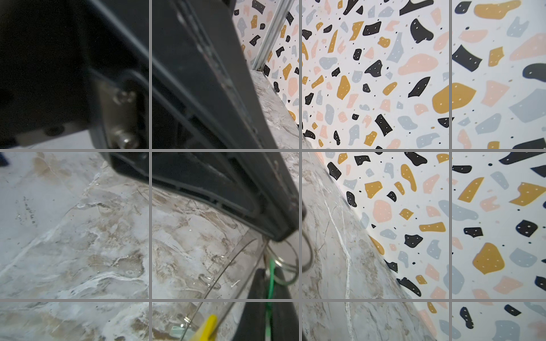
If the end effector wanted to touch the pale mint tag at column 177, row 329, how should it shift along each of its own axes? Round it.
12 cm to the left, 20 cm down, 7 cm forward
